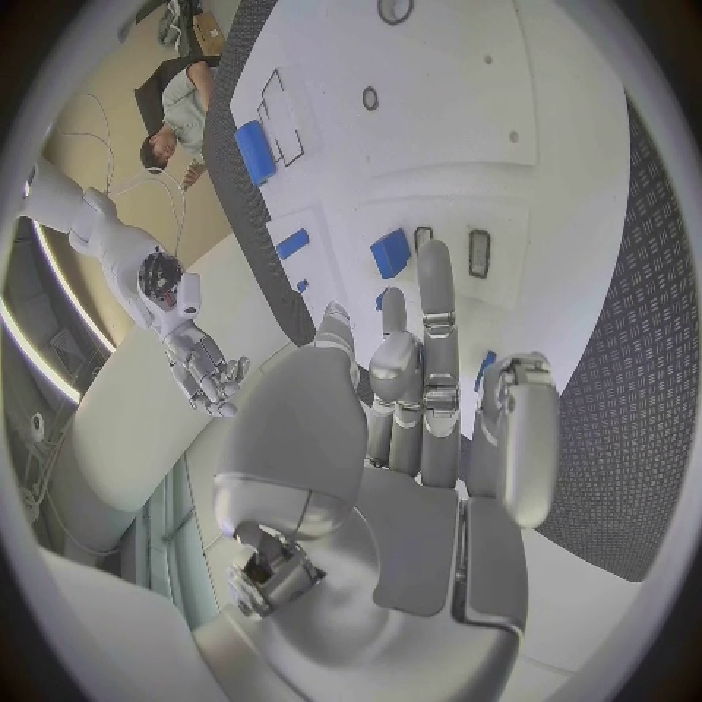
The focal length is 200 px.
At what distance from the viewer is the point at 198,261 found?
1023mm

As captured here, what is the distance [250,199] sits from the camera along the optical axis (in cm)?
30.1

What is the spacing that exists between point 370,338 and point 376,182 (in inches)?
6.34

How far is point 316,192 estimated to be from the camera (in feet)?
0.549

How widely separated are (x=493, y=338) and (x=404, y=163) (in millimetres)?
111

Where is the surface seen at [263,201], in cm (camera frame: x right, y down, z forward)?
(-14.8, -20.4, 27.0)

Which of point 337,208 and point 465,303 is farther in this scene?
point 337,208

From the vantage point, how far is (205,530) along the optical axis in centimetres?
90.6

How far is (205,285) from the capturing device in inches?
43.31

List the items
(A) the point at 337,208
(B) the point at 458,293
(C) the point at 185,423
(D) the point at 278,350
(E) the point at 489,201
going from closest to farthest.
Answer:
(E) the point at 489,201 → (B) the point at 458,293 → (A) the point at 337,208 → (C) the point at 185,423 → (D) the point at 278,350

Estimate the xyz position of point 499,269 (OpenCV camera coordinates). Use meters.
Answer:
(0.081, -0.038, 0.089)

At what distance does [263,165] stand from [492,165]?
0.220 metres

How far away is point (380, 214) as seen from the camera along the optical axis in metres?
0.131

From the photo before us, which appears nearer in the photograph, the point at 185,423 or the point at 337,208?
the point at 337,208

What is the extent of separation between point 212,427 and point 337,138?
1.922 m

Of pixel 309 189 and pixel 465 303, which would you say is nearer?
pixel 465 303

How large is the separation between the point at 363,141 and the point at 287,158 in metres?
0.083

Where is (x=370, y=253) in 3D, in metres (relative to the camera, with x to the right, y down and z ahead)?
(0.015, -0.072, 0.166)

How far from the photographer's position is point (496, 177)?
0.066 m

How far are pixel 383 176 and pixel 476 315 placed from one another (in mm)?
99

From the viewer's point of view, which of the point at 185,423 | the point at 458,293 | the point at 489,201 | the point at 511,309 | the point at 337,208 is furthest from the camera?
the point at 185,423

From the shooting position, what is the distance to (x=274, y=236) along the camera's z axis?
265 millimetres

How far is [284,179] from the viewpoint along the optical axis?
0.188 metres
